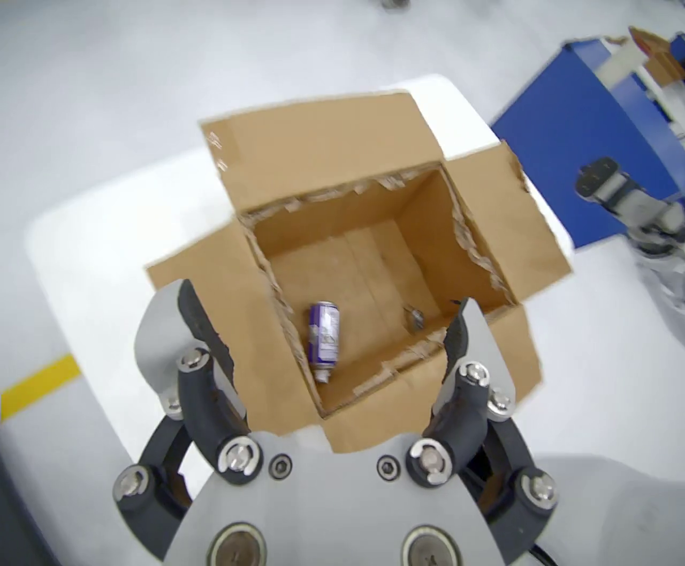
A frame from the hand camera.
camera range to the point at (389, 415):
10.2 inches
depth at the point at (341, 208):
14.1 inches
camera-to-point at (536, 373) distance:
12.7 inches
